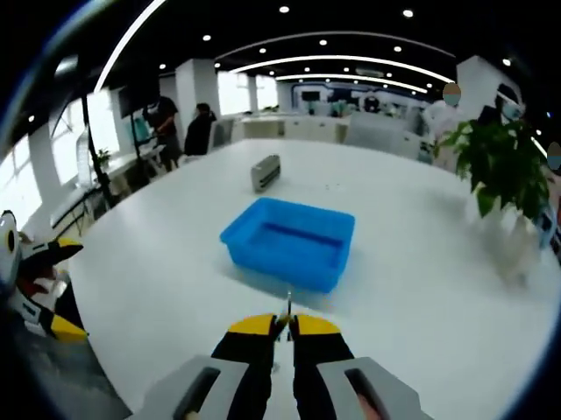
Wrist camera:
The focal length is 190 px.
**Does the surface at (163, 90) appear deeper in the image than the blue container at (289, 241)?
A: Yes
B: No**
A: Yes

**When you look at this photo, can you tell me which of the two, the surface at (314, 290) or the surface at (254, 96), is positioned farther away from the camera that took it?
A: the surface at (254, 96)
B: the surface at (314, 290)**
A: the surface at (254, 96)

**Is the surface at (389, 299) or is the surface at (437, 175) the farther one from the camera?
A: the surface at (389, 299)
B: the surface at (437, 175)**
B: the surface at (437, 175)

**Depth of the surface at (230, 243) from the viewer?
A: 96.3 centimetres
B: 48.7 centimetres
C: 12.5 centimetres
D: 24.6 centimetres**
D: 24.6 centimetres

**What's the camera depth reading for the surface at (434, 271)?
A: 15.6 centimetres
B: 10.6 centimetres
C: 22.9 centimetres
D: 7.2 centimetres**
C: 22.9 centimetres

